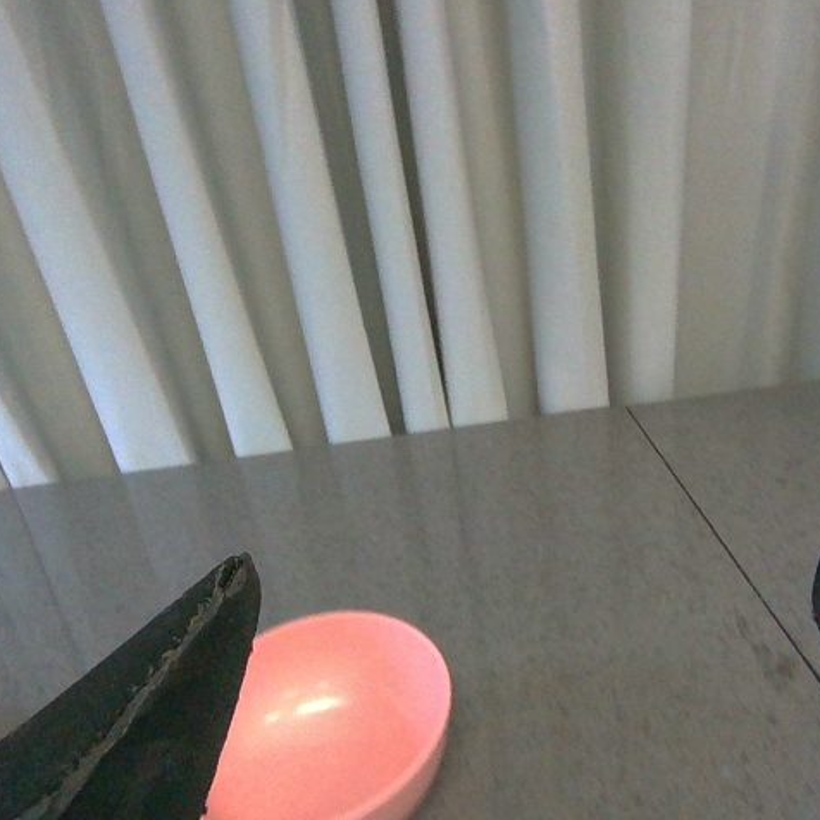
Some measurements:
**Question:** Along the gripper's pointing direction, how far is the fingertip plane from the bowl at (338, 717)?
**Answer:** To be level with the bowl at (338, 717), the gripper must still advance 17.1cm.

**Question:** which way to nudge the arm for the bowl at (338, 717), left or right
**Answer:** Compared with the jaws, the bowl at (338, 717) is off to the left.

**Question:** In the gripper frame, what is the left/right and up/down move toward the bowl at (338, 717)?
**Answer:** To center the bowl at (338, 717) on the tool axis, the gripper moves 7.6cm left and 26.9cm down.

